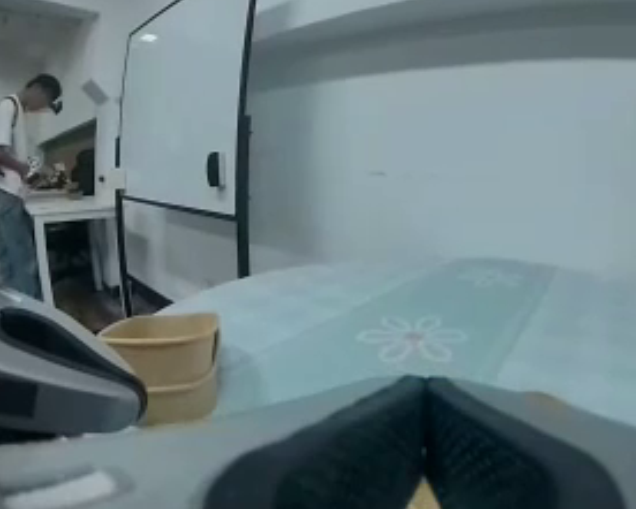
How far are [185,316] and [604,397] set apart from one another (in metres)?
0.539

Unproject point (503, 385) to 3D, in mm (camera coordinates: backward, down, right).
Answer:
(-358, 161, 206)

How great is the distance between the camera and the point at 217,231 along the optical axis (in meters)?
1.864

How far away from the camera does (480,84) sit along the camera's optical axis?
2.738ft

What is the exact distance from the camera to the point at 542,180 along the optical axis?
0.766m

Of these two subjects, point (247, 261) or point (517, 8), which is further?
point (247, 261)

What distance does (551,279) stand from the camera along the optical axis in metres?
0.687

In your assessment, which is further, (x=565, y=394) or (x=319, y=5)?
(x=319, y=5)

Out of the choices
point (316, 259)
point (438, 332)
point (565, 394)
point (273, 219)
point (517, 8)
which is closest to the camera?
point (565, 394)

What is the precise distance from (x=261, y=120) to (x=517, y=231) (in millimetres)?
1173

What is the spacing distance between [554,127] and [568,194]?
0.186m

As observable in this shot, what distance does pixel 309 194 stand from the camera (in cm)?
137.2

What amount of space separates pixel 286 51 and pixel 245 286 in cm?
107.6

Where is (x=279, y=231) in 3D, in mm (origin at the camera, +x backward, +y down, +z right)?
(-1527, -97, -164)

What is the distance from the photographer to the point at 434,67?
0.923m

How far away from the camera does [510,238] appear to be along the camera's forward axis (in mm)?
861

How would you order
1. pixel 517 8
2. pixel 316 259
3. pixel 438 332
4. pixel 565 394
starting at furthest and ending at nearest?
pixel 316 259 > pixel 517 8 > pixel 438 332 > pixel 565 394

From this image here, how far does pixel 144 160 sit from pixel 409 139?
4.278 ft

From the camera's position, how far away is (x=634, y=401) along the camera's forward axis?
0.267 meters

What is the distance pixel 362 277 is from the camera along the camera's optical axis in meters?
0.811

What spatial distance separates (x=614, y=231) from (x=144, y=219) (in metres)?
2.783

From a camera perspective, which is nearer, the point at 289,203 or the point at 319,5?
the point at 319,5

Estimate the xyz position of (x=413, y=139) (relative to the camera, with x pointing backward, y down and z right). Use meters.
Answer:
(-1.019, -0.362, 0.289)
